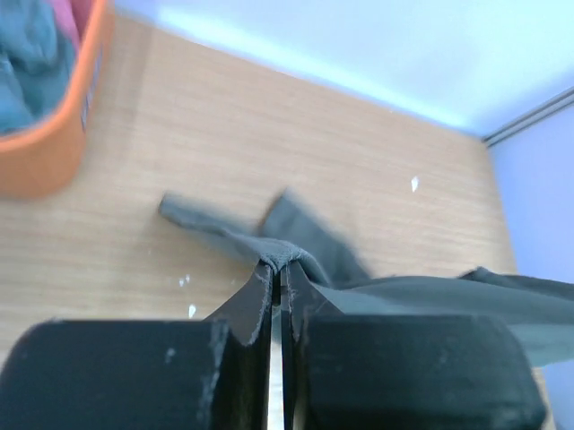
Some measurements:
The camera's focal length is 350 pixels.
Input: What's the z-distance of the surface at (x=39, y=47) from the camera?
Output: roughly 14.8 inches
Input: For this image, determine the depth of the surface at (x=346, y=30).
Output: roughly 25.5 inches
Input: Straight-line distance, the surface at (x=221, y=290) to the surface at (x=225, y=273)?
Output: roughly 1.0 inches
Input: From the camera, how far is the surface at (x=209, y=34)?
Output: roughly 25.0 inches
